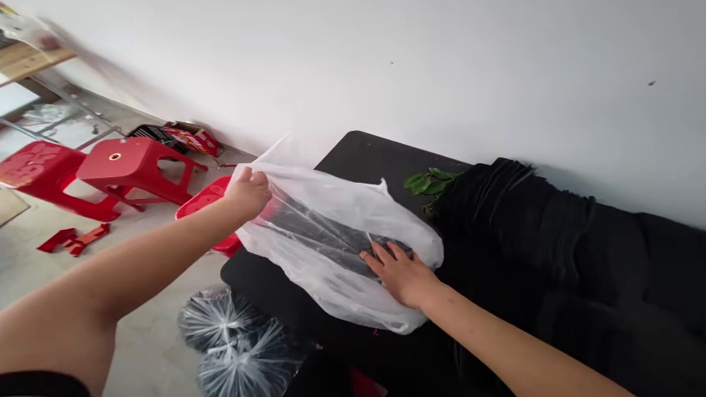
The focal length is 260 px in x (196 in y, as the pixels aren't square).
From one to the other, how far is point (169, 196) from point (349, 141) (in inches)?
36.97

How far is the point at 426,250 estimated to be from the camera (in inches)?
20.38

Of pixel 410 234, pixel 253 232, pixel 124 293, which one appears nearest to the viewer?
pixel 124 293

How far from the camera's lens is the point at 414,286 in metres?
0.45

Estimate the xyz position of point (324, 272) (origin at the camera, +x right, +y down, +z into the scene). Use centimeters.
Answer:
(-5.1, 16.0, 45.7)

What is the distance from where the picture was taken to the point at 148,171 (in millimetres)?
1031

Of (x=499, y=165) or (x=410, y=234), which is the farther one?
(x=499, y=165)

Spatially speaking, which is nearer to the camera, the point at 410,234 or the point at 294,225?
the point at 410,234

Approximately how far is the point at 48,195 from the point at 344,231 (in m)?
1.70

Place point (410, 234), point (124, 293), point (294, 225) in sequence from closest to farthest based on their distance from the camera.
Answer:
point (124, 293) → point (410, 234) → point (294, 225)

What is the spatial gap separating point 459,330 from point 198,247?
0.36 meters

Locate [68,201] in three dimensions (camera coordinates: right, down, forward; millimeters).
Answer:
(-1682, 40, 1297)

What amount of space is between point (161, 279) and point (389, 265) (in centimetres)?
37.1

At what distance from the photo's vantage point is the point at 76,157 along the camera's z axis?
1.00m

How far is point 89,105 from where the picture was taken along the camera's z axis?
1.65 metres

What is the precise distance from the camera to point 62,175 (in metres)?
1.05

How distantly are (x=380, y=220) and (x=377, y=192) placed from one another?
6.4 centimetres

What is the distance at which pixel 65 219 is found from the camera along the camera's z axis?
132.8 cm

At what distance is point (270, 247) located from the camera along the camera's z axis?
0.43 metres

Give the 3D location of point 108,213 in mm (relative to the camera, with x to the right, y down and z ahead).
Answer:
(-1433, 129, 1337)

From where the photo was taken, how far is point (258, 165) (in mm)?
480

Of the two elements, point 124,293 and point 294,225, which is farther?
point 294,225

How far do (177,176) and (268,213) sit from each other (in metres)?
1.18
